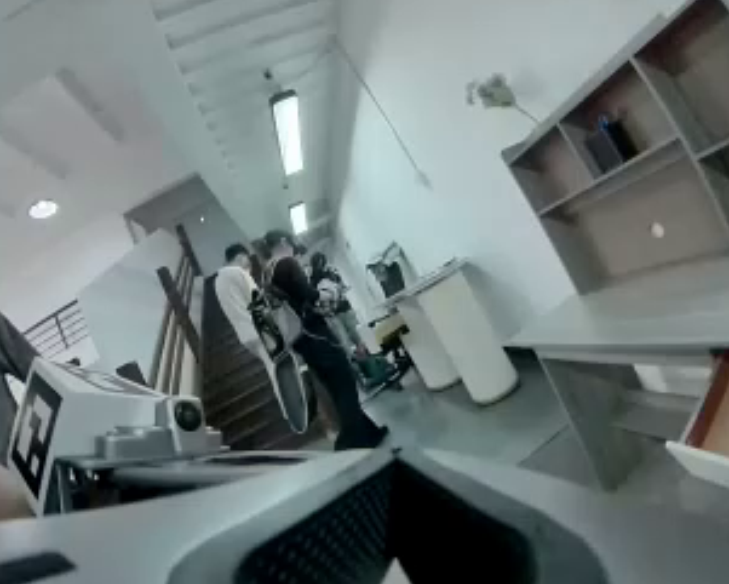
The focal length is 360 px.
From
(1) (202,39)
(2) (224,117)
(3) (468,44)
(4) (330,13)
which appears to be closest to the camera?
(3) (468,44)

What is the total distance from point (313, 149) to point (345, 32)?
1517mm

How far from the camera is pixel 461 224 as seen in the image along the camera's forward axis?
1.995m

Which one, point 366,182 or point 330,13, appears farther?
point 366,182

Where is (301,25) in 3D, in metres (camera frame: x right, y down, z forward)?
(-0.422, -1.671, 1.983)

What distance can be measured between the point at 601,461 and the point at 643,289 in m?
0.619

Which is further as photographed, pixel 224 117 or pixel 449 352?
pixel 224 117

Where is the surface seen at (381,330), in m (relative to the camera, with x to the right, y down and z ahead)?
(0.110, 0.256, 2.402)

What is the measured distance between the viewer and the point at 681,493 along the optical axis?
2.657 feet

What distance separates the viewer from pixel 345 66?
2339 mm

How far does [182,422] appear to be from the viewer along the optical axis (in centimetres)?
18.6

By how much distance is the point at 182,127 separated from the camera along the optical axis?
7.046ft

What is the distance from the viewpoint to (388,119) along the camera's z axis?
216.3 centimetres

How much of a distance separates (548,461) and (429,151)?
160.5cm

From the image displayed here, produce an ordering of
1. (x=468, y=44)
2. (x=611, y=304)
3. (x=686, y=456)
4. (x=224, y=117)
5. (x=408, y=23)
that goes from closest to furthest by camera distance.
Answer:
1. (x=686, y=456)
2. (x=611, y=304)
3. (x=468, y=44)
4. (x=408, y=23)
5. (x=224, y=117)

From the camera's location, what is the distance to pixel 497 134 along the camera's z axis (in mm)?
1342

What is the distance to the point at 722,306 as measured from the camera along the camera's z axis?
49.1cm

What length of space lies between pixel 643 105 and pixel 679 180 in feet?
0.703

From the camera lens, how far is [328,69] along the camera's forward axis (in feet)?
8.223

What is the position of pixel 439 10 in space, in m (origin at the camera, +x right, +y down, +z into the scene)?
(0.291, -1.147, 1.241)

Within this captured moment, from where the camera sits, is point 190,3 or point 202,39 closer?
point 190,3

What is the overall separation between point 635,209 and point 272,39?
2.220 metres

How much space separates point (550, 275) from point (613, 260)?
0.413 metres
